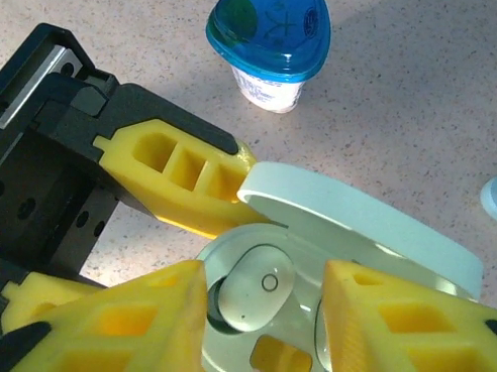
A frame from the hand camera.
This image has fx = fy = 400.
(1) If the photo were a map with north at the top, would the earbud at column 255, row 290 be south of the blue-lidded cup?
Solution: Yes.
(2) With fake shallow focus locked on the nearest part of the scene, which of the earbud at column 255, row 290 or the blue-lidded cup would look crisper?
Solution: The earbud.
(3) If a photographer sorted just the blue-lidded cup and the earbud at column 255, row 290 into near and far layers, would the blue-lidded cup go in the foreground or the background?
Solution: The background.
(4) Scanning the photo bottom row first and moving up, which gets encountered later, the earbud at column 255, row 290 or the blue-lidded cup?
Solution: The blue-lidded cup.
